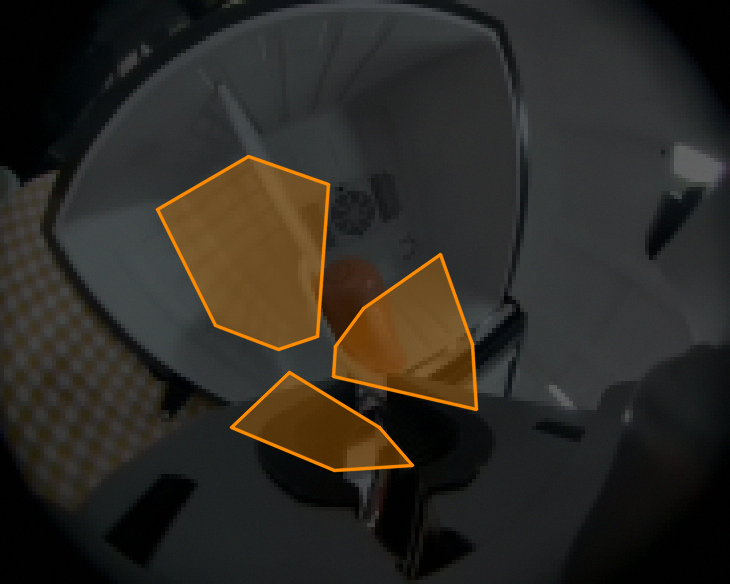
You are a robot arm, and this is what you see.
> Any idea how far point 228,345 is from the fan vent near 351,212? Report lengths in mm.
284
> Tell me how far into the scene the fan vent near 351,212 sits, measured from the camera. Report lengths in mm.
288
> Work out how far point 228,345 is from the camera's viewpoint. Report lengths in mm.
193
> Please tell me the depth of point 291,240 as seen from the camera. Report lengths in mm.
283
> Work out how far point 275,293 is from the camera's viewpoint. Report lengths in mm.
322
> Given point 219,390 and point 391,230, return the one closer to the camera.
point 219,390
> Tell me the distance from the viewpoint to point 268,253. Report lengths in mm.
279
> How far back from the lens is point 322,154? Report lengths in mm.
225
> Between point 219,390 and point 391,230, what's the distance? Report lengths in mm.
380
